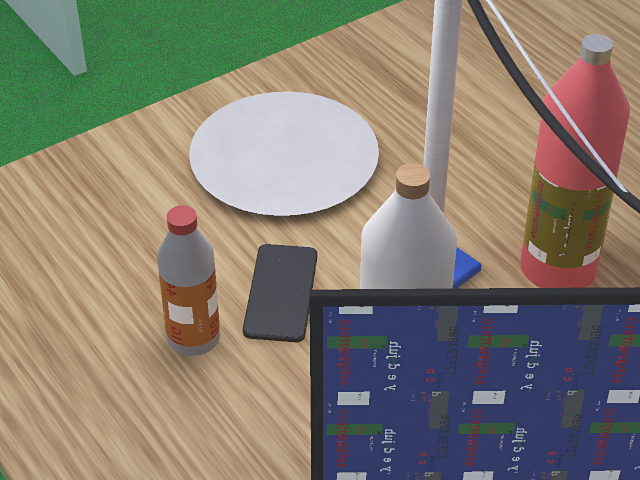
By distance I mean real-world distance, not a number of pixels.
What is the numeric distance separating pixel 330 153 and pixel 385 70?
18.8cm

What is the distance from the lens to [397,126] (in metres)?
1.732

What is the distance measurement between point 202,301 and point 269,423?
143 mm

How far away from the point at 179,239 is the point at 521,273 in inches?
16.35

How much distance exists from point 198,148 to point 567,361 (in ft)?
2.691

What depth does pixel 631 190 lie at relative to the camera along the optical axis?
5.400 ft

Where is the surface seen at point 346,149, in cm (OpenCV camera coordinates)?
(3.3, -11.2, 168.8)

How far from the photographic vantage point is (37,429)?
138.9 centimetres

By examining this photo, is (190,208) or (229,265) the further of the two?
(229,265)

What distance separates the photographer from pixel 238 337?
147.8cm

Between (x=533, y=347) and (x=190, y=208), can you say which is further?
(x=190, y=208)

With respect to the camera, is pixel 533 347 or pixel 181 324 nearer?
pixel 533 347

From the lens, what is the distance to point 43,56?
10.444 feet

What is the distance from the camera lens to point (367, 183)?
1.655 m

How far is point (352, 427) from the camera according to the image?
1.001m

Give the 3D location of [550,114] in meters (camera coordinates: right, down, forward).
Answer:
(0.216, -0.117, 1.276)

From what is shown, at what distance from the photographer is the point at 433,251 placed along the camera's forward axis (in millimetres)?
1223

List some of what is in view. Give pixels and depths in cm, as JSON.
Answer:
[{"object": "phone", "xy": [280, 293], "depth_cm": 151.3}]
